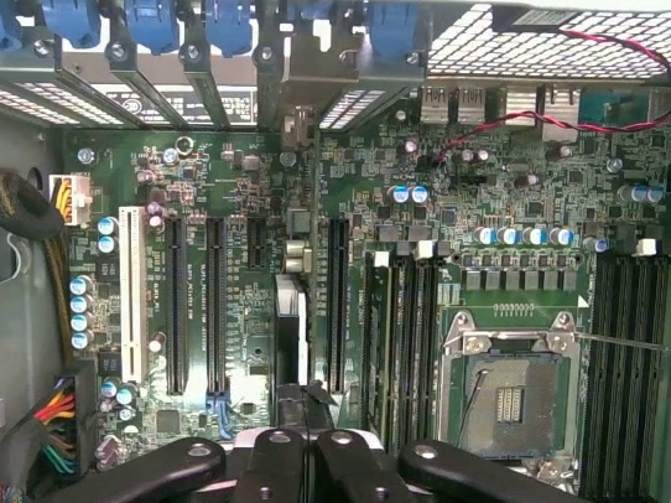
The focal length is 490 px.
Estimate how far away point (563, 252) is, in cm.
25.5
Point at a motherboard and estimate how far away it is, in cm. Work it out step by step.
Location: (430, 271)
Endpoints: (72, 276), (595, 303)
Size in pixels = sqrt((595 - 72)**2 + (303 - 276)**2) = 524 px
Physical size ~ 27.4 cm
Distance = focal length * physical size / size in pixels = 490 * 27.4 / 524 = 25.6 cm
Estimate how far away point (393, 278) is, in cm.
25.0
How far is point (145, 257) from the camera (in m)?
0.244
